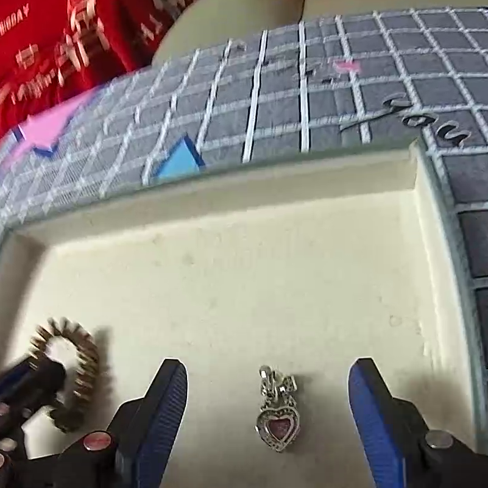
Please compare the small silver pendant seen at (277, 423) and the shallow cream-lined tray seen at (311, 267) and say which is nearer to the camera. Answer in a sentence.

Of the two, the small silver pendant seen at (277, 423) and the shallow cream-lined tray seen at (311, 267), the one nearest the camera is the small silver pendant.

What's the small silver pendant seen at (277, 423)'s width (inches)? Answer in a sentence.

The real width of the small silver pendant seen at (277, 423) is roughly 0.6 inches.

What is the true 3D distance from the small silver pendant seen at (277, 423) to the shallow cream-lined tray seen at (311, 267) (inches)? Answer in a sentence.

The real-world distance between the small silver pendant seen at (277, 423) and the shallow cream-lined tray seen at (311, 267) is approximately 3.0 inches.

